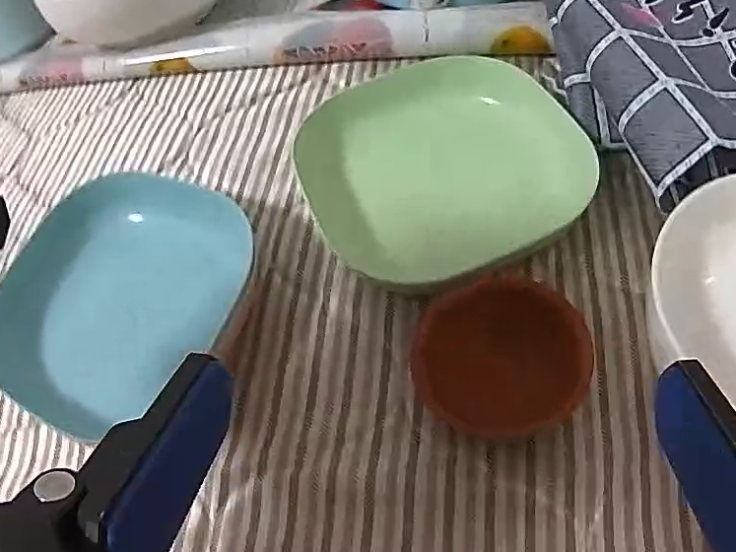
Would you need to subtract from the blue square plate located at (115, 299)'s x-coordinate to reach the centre's x? No
Splitting the image down the middle and listing items per half, on which half's list, right or left, does the blue square plate located at (115, 299) not appear? Right
